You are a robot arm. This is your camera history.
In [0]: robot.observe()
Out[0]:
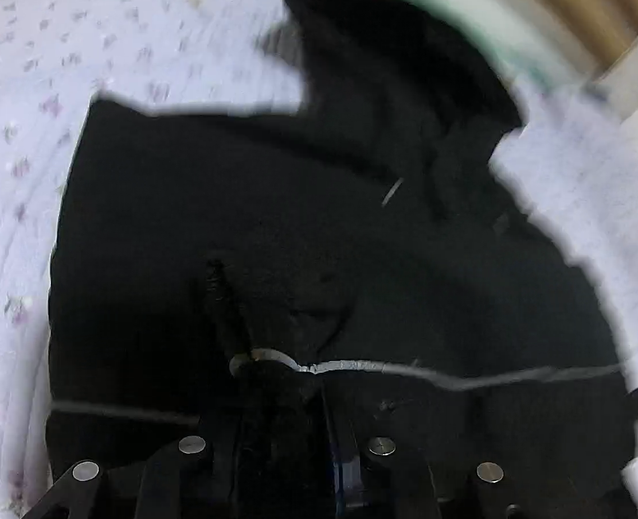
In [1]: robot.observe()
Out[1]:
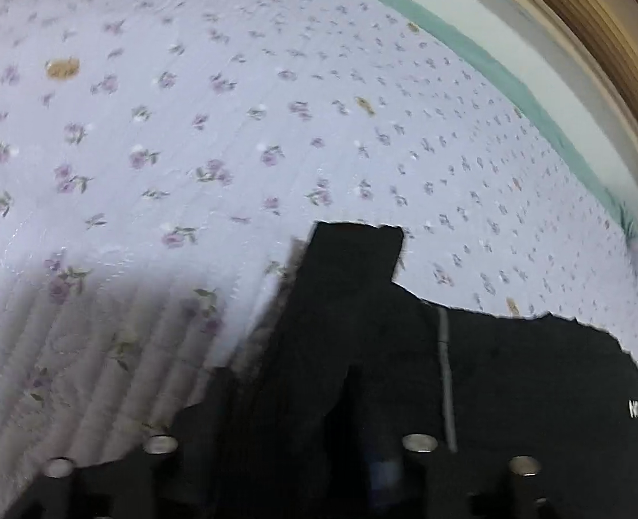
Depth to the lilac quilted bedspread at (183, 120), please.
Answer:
16.5cm.
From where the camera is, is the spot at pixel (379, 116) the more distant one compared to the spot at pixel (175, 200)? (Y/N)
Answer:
Y.
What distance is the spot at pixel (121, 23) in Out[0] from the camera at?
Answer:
Approximately 20.7cm.
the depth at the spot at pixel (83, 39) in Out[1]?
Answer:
I'd estimate 15.3cm.
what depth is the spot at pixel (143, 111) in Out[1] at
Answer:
15.5cm or so.
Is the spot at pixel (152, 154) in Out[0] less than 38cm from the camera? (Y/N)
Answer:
Y.
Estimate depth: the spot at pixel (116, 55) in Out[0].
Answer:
Approximately 19.2cm.
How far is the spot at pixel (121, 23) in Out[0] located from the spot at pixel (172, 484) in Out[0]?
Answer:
Estimated: 31.2cm.
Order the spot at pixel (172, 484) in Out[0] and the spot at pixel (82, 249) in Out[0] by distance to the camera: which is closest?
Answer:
The spot at pixel (172, 484) in Out[0] is nearer.
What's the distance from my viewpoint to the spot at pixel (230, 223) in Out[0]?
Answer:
The camera is 16.6cm from the spot at pixel (230, 223) in Out[0].
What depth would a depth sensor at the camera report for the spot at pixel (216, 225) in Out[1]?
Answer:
I'd say 14.9cm.
